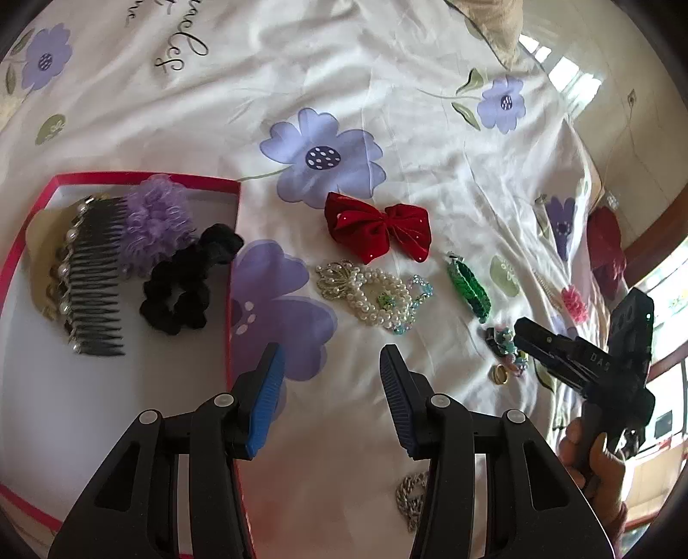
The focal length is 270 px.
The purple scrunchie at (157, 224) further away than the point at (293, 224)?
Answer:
No
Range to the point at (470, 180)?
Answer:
41.0 cm
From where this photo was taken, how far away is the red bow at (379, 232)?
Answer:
26.0 cm
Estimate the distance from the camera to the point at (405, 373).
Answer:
9.3 cm
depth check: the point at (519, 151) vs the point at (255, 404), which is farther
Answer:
The point at (519, 151)
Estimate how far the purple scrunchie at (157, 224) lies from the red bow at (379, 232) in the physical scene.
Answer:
20.1 cm
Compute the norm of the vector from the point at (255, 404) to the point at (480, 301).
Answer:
26.3 cm
